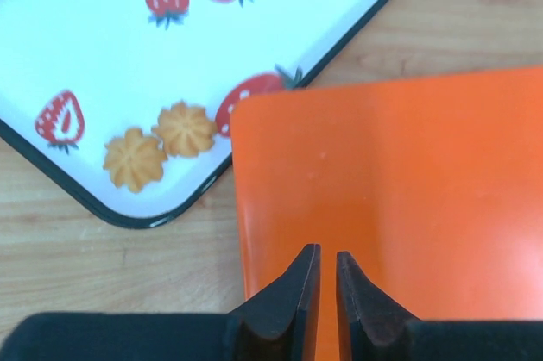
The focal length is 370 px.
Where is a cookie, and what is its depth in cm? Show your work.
Pixel: (135, 157)
Opposite edges: (109, 176), (159, 145)
Span in the image = sqrt((159 - 109)^2 + (176 - 145)^2) = 59 px
Real span: about 4.1 cm
Depth = focal length * real span / span in the image = 370 * 4.1 / 59 = 25.7 cm
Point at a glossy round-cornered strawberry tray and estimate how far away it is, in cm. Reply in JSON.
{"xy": [104, 82], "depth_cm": 26.9}
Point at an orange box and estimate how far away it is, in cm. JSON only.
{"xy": [493, 181], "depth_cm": 22.4}
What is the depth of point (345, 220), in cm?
22.4
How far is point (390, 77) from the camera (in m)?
0.319
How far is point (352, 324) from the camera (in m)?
0.077
